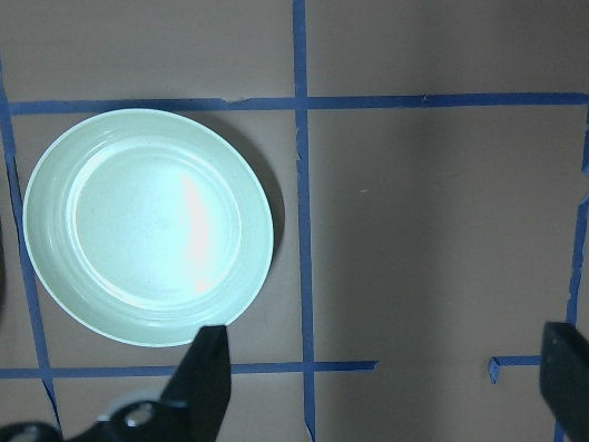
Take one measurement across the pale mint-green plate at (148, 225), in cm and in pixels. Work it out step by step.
True size ~ 19.8 cm
Edges: (38, 276), (255, 176)
Size in the image = sqrt((255 - 38)**2 + (276 - 176)**2) = 239 px
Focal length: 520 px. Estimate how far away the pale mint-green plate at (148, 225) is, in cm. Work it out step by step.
Depth = focal length * true size / size in the image = 520 * 19.8 / 239 = 43.1 cm
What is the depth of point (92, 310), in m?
0.44
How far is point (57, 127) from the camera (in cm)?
42.3
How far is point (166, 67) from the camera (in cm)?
41.4
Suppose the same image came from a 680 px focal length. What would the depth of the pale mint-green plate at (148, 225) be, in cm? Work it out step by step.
Depth = focal length * true size / size in the image = 680 * 19.8 / 239 = 56.3 cm
